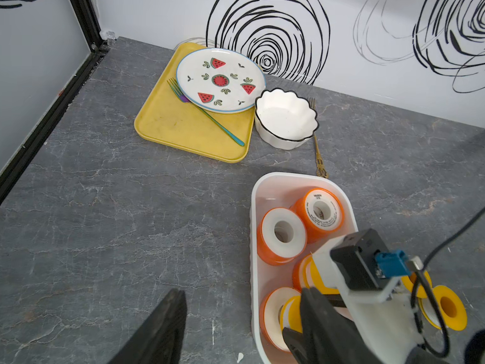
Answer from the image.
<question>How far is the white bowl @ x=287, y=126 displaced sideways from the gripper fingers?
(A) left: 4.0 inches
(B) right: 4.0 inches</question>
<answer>B</answer>
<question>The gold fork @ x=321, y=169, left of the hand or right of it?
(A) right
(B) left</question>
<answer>A</answer>
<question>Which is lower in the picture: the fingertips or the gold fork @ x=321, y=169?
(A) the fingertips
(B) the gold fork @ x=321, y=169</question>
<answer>A</answer>
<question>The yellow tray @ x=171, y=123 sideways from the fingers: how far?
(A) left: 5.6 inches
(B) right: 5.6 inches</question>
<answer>A</answer>
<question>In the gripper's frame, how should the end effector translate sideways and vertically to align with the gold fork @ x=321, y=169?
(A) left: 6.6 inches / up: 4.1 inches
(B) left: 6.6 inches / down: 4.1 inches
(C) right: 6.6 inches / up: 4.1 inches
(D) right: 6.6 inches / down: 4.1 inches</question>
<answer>D</answer>
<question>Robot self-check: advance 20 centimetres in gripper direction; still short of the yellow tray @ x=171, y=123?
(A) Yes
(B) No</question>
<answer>A</answer>
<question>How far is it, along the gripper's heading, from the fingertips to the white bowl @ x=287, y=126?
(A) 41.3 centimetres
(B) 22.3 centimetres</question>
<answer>A</answer>
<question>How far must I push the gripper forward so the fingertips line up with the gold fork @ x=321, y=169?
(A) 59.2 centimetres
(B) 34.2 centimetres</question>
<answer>B</answer>
